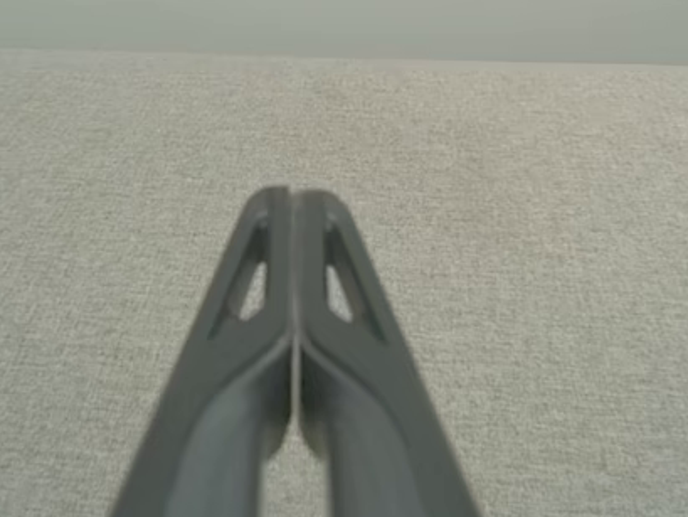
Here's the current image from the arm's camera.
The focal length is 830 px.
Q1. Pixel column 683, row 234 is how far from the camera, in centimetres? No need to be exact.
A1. 36 centimetres

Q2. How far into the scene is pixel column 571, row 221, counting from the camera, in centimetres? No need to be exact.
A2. 36 centimetres

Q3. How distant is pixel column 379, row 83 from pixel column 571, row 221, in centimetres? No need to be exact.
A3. 15 centimetres

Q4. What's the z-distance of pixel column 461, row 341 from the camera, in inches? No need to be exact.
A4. 12 inches

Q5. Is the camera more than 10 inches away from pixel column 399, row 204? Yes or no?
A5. yes

